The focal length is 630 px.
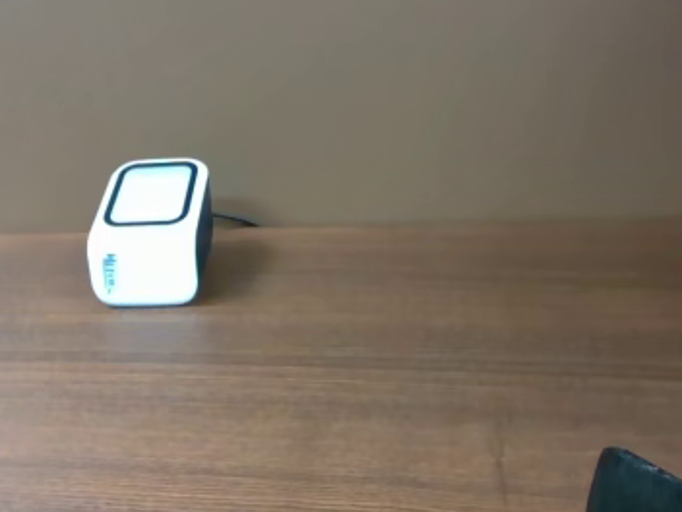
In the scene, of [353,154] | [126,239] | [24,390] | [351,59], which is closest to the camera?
[24,390]

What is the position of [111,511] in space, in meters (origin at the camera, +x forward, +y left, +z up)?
(0.317, 0.119, -0.132)

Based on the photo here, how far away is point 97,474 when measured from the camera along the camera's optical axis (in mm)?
341

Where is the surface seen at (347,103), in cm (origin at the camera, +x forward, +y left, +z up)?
(58.4, -0.5, 14.1)

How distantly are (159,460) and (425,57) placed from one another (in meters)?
0.403

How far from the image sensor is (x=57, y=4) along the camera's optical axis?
1.800 feet

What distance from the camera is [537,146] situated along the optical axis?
0.598 meters

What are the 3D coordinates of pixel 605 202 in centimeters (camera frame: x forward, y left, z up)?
(62.2, -25.1, 5.1)

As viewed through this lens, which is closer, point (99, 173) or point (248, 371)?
point (248, 371)

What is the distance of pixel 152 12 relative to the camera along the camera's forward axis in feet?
1.807

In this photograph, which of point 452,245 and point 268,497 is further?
point 452,245

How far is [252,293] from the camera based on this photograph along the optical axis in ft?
1.693

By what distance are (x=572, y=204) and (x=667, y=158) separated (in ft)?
0.296

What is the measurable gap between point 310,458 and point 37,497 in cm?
14.9

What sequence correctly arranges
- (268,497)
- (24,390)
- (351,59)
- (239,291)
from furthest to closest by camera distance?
(351,59) > (239,291) > (24,390) > (268,497)

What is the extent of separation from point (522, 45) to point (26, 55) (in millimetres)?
456

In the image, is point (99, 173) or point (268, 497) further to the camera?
point (99, 173)

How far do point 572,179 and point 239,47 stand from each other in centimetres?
33.5

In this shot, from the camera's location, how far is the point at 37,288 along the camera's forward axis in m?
0.540

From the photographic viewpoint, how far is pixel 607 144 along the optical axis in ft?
1.954

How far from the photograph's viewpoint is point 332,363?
0.427 metres

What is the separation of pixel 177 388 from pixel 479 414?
7.51 inches

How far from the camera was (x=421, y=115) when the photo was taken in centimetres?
58.8
